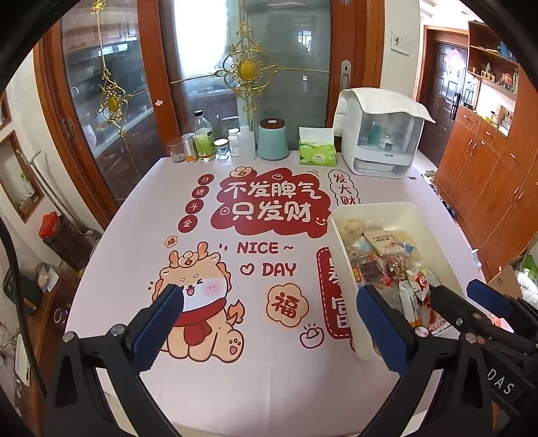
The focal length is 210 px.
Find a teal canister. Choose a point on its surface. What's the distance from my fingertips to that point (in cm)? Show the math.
Where the fingertips would meet: at (267, 281), depth ≈ 13.1 cm
Teal canister: at (273, 140), depth ≈ 65.6 cm
Ahead = object depth − fingertip depth = 65.6 − 13.1 = 52.5 cm
Right of the fingertips ≈ 2.0 cm
Down from the fingertips ≈ -33.1 cm
Distance = √(ahead² + right² + down²) = √(52.5² + 2.0² + (-33.1)²) = 62.1 cm
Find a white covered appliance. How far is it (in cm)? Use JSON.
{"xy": [380, 138], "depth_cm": 54.5}
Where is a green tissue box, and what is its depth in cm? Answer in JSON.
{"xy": [318, 151], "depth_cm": 65.4}
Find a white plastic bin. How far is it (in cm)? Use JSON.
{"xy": [340, 249], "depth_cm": 36.2}
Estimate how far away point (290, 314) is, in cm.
35.7
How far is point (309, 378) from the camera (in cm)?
27.3
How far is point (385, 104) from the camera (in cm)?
45.0
